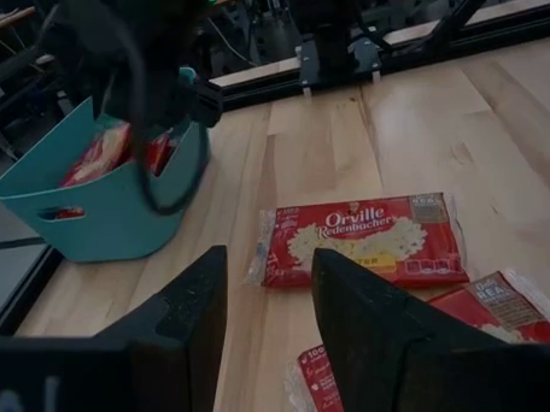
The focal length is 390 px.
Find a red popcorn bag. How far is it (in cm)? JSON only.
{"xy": [395, 231], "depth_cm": 33.5}
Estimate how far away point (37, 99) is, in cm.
348.3
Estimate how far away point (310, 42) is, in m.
0.728
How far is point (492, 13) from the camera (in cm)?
62.5
